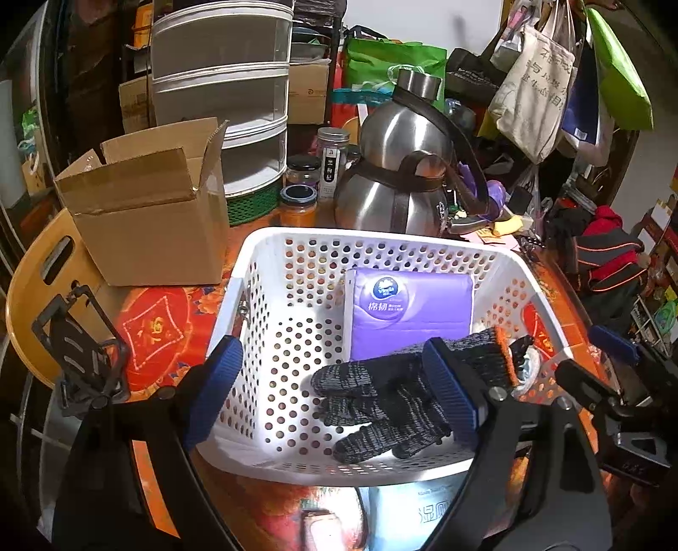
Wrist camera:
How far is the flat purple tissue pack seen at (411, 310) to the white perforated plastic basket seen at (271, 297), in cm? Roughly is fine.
Somewhere around 15 cm.
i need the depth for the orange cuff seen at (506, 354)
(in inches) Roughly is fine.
6 in from the camera.
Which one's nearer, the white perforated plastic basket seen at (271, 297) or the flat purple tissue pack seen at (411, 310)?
The flat purple tissue pack is in front.
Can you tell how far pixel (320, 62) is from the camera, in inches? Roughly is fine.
23 in or so.
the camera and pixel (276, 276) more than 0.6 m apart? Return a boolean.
false
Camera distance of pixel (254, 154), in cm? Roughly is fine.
I'd say 38 cm.
